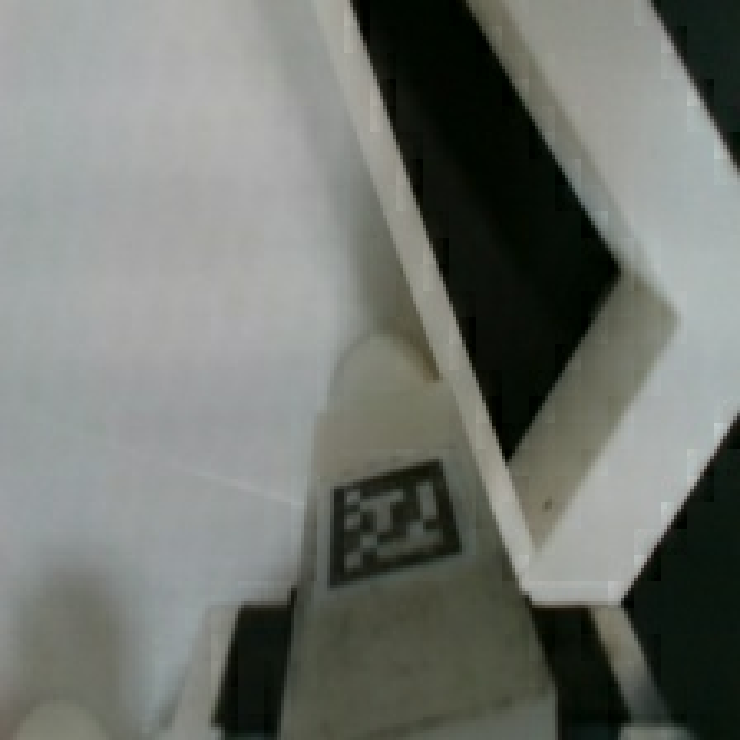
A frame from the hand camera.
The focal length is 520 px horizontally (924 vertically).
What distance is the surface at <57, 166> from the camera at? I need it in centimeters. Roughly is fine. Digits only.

13

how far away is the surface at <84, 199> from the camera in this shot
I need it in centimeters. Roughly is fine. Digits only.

14

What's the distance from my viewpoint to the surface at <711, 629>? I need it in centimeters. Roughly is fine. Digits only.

16

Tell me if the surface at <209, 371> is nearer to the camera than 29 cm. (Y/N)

Y.

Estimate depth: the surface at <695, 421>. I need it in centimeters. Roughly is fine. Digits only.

12

